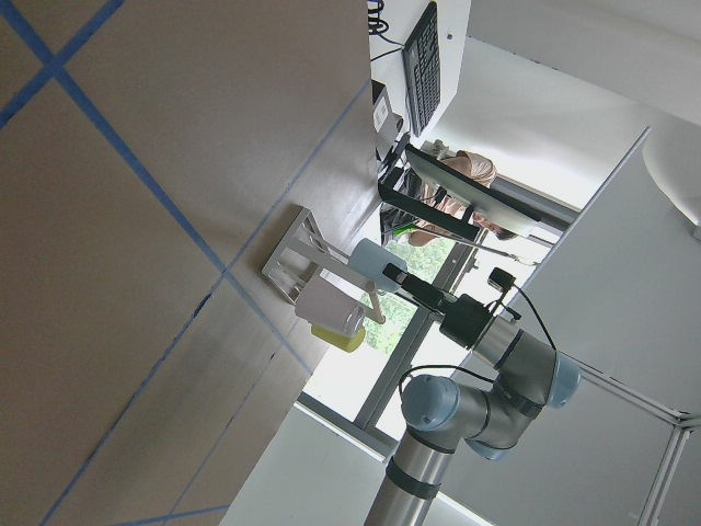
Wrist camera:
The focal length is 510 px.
- Find the distance between the point at (269, 386) and the camera. Answer in cm.
= 114.8
- Which object lies further away from the lens, the point at (299, 121) or the point at (193, 213)?
= point at (299, 121)
- At what distance from the camera does the point at (537, 89) appear? Answer in cm.
= 236.5
- Depth check: is the point at (240, 73) in front of the point at (480, 393) from the camera's point of view? True or false?
= true
